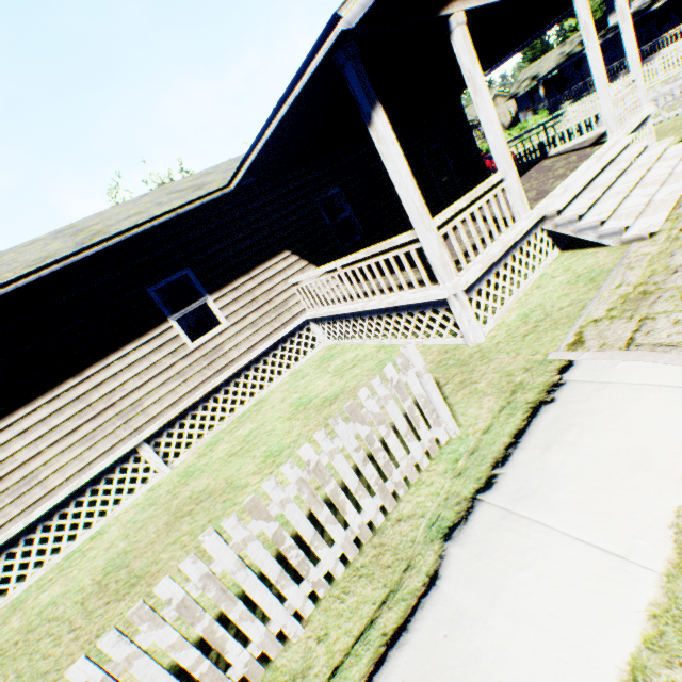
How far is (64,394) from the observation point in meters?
6.61

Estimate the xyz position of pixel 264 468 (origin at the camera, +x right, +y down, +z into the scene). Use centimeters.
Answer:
(-126, 210, 564)

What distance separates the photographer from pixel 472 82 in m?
5.61

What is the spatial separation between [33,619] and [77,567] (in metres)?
0.80

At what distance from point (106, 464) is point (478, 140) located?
2087 inches

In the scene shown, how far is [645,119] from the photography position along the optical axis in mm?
9734

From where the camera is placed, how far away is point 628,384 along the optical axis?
10.8ft

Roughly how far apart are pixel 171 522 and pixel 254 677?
366cm

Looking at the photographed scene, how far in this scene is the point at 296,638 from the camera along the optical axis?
115 inches

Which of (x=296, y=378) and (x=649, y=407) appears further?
(x=296, y=378)

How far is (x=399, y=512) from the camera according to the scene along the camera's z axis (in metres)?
3.52

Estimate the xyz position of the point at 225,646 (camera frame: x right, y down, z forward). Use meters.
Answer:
(-0.88, 2.33, 2.61)

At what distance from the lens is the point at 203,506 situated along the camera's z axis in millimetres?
5594

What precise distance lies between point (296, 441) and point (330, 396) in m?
1.18

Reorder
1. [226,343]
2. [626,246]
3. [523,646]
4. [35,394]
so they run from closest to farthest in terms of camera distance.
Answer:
1. [523,646]
2. [626,246]
3. [35,394]
4. [226,343]

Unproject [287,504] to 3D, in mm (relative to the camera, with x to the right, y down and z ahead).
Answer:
(-456, 1386, 2889)

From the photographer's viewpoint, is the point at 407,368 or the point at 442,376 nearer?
the point at 407,368

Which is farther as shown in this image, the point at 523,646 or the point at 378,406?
the point at 378,406

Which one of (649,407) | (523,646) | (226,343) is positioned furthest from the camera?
(226,343)

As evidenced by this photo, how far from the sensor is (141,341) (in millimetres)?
7309

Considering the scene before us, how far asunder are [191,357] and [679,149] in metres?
11.7

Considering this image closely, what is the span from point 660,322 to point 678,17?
46.5 meters

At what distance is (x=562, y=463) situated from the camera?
2.95 metres
